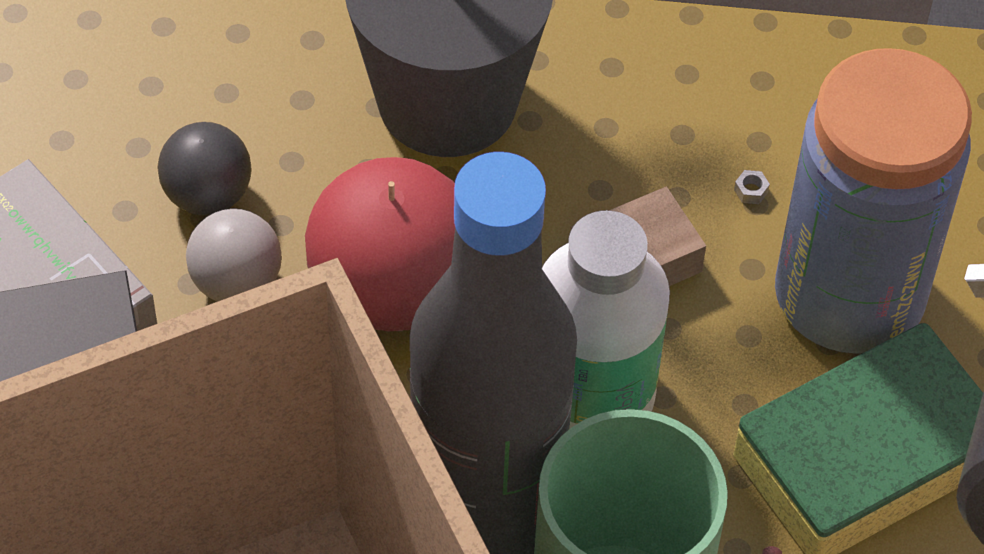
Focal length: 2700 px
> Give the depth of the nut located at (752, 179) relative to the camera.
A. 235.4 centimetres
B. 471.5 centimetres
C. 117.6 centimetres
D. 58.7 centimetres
C. 117.6 centimetres
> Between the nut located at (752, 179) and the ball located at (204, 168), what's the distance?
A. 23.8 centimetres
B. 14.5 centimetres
A. 23.8 centimetres
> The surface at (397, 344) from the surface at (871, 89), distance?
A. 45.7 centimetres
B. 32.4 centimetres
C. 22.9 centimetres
C. 22.9 centimetres
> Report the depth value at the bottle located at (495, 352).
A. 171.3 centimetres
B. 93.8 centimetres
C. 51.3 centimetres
B. 93.8 centimetres
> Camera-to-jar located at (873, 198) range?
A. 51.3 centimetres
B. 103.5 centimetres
B. 103.5 centimetres
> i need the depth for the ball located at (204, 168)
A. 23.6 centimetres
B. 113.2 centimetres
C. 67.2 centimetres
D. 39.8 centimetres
B. 113.2 centimetres
